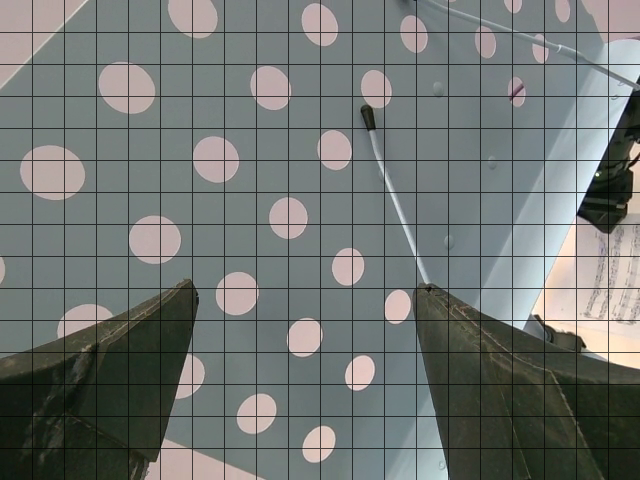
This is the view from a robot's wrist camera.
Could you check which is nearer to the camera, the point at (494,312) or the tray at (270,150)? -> The tray at (270,150)
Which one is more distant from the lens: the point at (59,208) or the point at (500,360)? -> The point at (59,208)
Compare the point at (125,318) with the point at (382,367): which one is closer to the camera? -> The point at (125,318)
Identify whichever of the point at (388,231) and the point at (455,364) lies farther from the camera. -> The point at (388,231)
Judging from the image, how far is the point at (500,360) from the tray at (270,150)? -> About 13.8 cm
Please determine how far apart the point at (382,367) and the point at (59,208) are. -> About 17.7 cm
